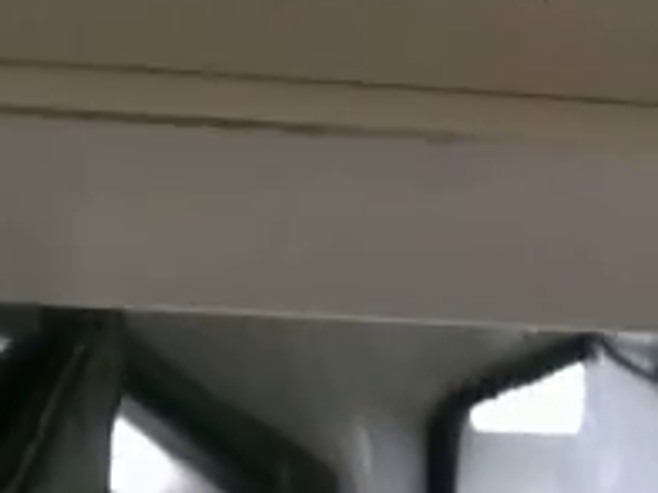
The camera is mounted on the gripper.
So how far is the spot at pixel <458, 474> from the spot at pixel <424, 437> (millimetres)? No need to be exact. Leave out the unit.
39
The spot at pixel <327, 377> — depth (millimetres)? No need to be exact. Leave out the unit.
723
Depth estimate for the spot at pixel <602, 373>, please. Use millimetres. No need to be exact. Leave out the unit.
712
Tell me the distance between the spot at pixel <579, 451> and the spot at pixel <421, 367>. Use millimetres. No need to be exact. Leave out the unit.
128
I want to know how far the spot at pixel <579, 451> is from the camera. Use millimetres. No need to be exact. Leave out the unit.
733
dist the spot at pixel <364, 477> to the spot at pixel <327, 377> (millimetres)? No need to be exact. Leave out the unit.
81
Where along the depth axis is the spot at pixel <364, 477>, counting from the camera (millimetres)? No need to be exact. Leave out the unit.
747
